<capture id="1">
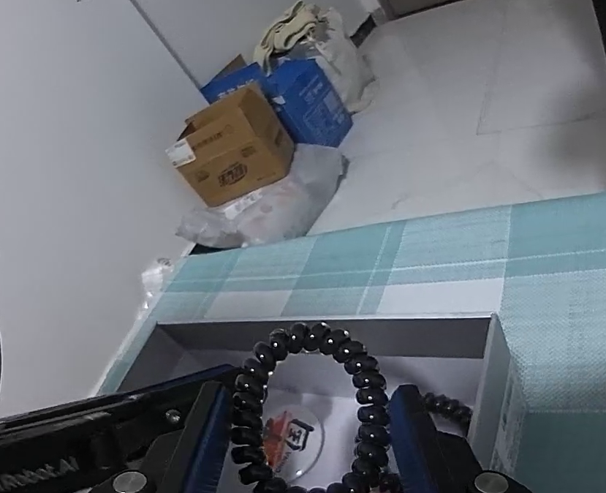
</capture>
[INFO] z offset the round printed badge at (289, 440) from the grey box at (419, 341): 49 mm
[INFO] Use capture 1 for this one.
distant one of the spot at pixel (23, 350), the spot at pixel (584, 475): The spot at pixel (23, 350)
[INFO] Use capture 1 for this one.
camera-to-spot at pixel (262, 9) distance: 1589 mm
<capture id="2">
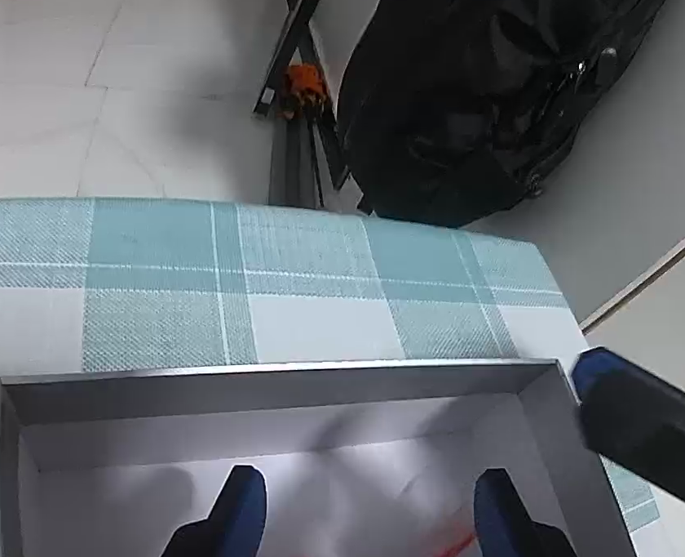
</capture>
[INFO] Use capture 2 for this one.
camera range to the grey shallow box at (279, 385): 131 mm
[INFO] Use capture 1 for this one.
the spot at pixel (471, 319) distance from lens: 132 mm
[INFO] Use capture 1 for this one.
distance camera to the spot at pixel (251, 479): 104 mm
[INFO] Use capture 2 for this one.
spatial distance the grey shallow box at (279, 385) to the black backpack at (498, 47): 349 mm
